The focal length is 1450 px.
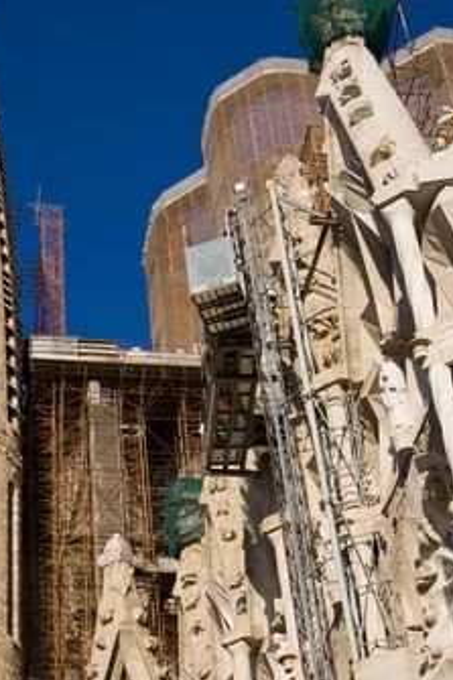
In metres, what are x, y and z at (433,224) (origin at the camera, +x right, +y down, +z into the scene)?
(2.27, -1.27, 16.01)

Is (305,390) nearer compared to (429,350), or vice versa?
(429,350)

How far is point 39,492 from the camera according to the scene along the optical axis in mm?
34844

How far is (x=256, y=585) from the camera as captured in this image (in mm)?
24668

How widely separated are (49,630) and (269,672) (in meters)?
9.07

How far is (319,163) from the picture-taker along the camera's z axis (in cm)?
2600

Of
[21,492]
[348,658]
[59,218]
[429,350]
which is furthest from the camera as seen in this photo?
[59,218]

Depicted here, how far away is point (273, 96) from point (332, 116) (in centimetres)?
1996

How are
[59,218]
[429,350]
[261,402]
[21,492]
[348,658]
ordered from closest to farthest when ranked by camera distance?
[429,350] → [348,658] → [261,402] → [21,492] → [59,218]

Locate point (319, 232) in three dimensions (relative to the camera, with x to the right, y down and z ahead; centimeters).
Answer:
(145, -167, 2270)

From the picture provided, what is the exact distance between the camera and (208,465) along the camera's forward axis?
25053 mm

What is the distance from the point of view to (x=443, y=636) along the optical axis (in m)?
15.5

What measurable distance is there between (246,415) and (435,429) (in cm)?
939

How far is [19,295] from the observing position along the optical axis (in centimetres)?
3544

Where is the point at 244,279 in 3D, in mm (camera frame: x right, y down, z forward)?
(295, -982, 23543)

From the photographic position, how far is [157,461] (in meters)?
39.0

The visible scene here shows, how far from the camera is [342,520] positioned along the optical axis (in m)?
18.9

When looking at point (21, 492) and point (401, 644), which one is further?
point (21, 492)

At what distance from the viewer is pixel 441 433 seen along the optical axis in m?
15.0

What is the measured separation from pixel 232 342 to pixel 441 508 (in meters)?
8.91

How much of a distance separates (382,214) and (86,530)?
744 inches

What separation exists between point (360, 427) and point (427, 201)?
14.8 feet

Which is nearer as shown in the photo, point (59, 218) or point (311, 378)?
point (311, 378)
